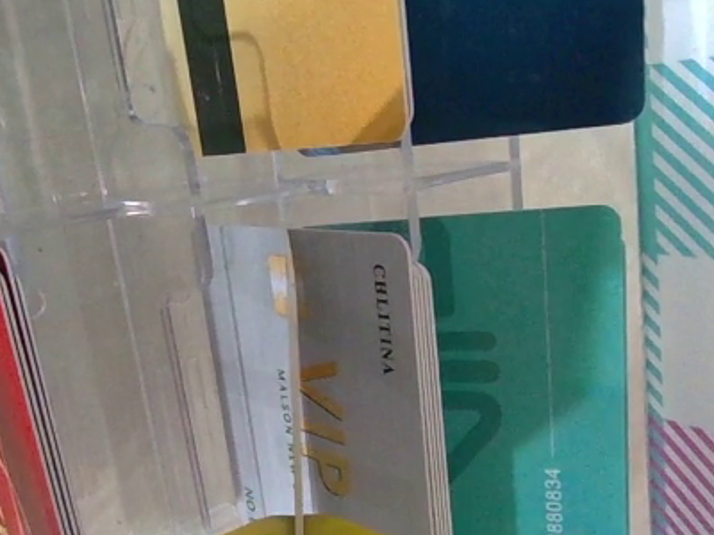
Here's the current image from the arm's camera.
Which is more close to camera, pixel (x=559, y=25) or pixel (x=168, y=136)? Answer: Pixel (x=559, y=25).
How far off is pixel (x=402, y=371) from whoever took this picture, in centimetres? Answer: 10.6cm.
How far is pixel (x=527, y=357) from me, looking through this camera, in centimetres? Answer: 12.0cm.
the camera and pixel (x=22, y=254) less than 11cm apart? Answer: No.
What's the z-distance of pixel (x=597, y=334) from the camera, in centimetres? Answer: 12.0cm.
What's the distance to pixel (x=216, y=498) from the camera position, in centimetres? Answer: 19.8cm.
